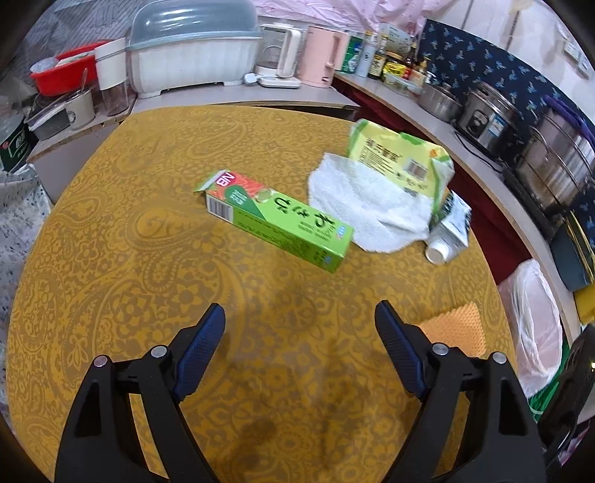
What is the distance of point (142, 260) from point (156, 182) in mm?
113

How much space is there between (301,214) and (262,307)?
0.092m

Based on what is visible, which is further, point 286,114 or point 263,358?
point 286,114

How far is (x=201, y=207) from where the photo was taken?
0.764ft

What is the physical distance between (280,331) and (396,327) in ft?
0.360

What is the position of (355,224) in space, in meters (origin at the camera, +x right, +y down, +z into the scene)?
(0.064, -0.018, 0.249)

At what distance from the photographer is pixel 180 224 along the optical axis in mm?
215

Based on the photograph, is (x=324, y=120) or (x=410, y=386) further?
(x=324, y=120)

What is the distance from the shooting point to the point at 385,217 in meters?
0.253

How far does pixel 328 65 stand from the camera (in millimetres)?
627

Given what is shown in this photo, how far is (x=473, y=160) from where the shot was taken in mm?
500

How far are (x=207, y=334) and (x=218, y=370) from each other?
81mm

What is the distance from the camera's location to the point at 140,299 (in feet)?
0.528

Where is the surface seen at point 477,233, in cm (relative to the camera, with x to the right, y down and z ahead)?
(53.8, -2.1, 53.3)

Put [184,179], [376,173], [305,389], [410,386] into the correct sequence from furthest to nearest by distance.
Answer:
[376,173] → [184,179] → [305,389] → [410,386]

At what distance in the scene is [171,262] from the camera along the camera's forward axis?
190 millimetres

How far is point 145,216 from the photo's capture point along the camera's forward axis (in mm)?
212

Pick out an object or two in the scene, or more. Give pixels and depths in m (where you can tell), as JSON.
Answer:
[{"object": "green-white carton", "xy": [452, 230], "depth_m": 0.223}, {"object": "yellow-green packet", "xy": [402, 160], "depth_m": 0.281}, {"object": "dish cover", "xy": [197, 22]}, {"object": "white cloth", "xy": [364, 201], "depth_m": 0.277}, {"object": "green box", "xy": [277, 219], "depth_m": 0.207}, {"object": "yellow tablecloth", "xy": [130, 260], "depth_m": 0.179}]
